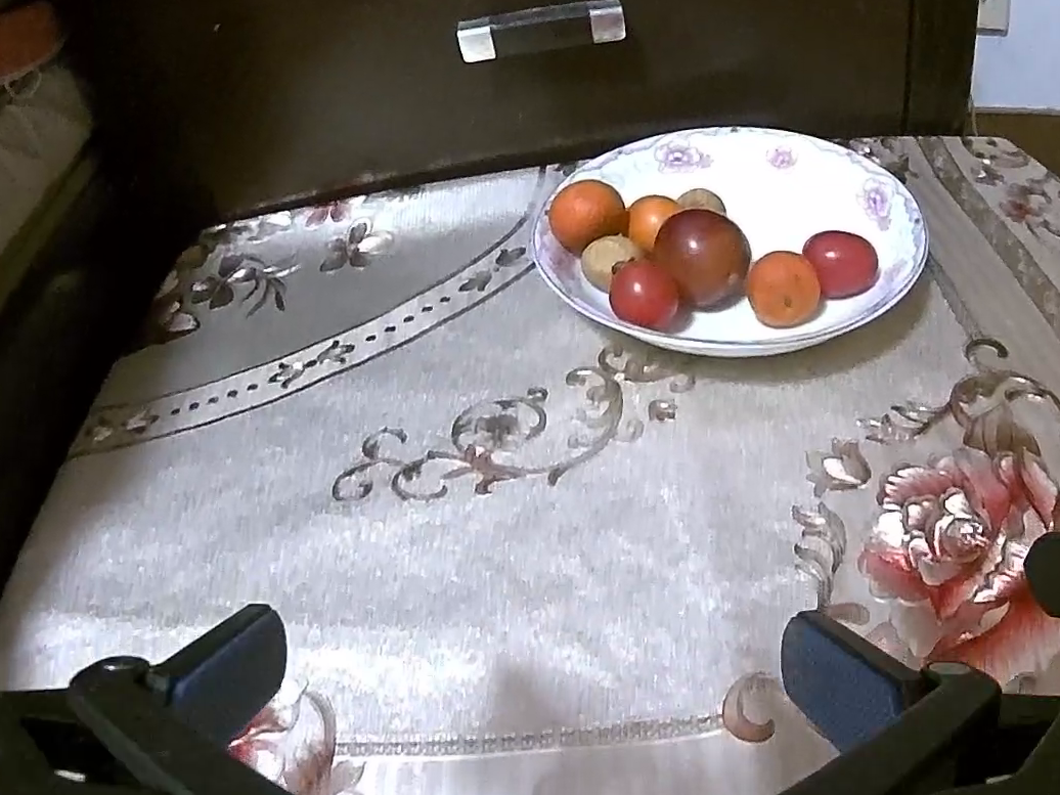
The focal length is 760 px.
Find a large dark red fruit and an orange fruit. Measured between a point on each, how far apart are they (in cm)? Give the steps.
Large dark red fruit: pixel (705, 252), depth ≈ 29.5 cm
Orange fruit: pixel (585, 210), depth ≈ 32.3 cm
Difference across the image ≈ 5.2 cm
Depth difference = 32.3 - 29.5 = 2.8 cm
Distance = √(difference across the image² + depth difference²) = √(5.2² + 2.8²) = 5.9 cm
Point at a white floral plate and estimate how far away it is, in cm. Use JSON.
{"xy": [784, 187], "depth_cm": 36.1}
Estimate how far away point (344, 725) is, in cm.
22.0
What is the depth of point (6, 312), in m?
0.31
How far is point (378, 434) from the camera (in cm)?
30.9
